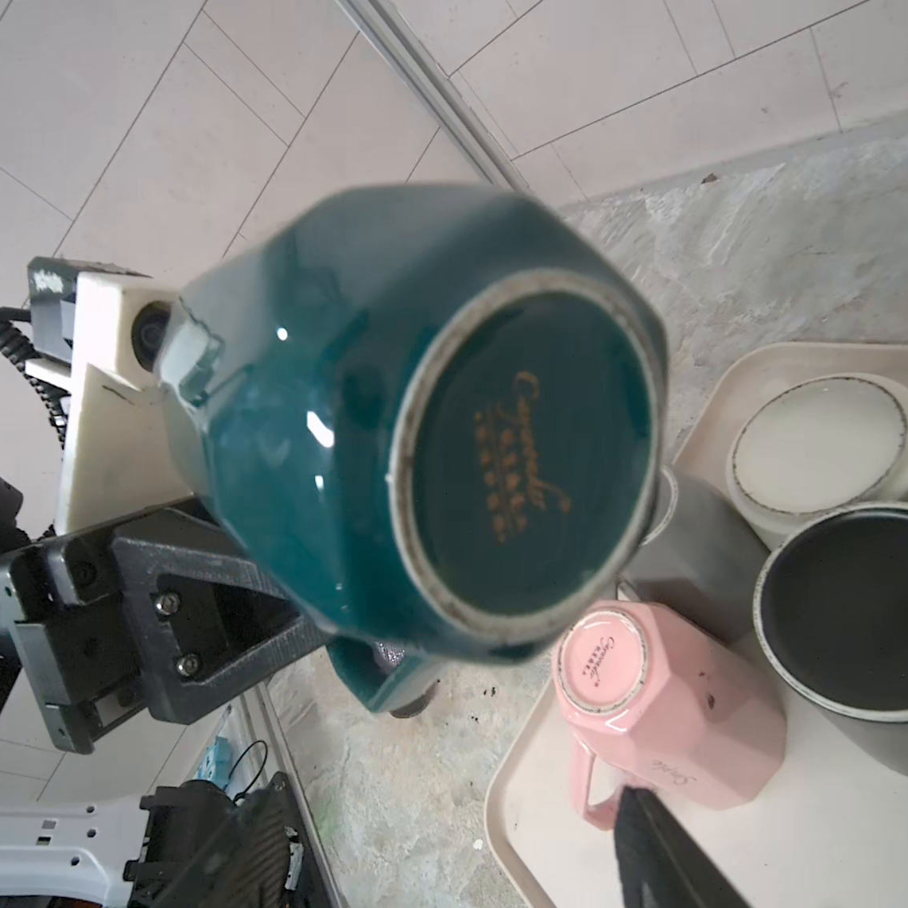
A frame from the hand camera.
Operator: Nudging the pink mug @ x=666, y=704 sideways with fingers on its left side in the camera's view: away from the gripper or toward the gripper?
Robot: away from the gripper
Operator: Measuring horizontal pixel position from the image's left edge, is the black mug @ x=894, y=621 nearer to that edge than the pink mug @ x=666, y=704?
Robot: no
